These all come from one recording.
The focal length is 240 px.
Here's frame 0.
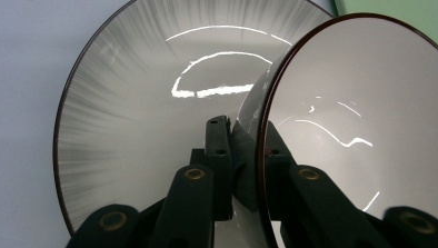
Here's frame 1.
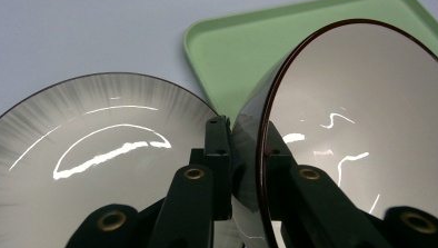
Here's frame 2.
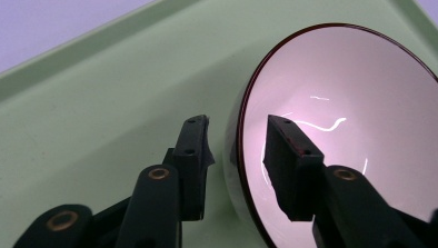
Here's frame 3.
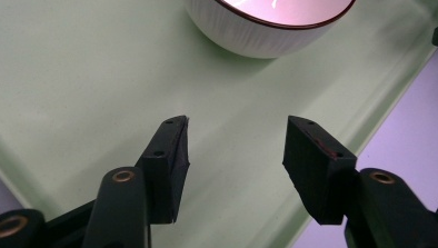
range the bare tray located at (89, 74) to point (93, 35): 31 mm
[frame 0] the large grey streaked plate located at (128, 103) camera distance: 130 mm
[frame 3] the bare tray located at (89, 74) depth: 158 mm
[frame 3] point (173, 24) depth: 185 mm
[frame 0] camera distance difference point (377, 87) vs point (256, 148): 43 mm
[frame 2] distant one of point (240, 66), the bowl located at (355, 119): point (240, 66)
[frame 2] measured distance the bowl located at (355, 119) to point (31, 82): 181 mm
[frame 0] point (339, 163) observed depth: 142 mm
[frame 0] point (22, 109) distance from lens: 122 mm
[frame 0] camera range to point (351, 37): 97 mm
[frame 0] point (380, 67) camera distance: 109 mm
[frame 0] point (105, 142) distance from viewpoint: 122 mm
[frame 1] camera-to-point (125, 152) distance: 190 mm
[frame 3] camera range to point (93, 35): 167 mm
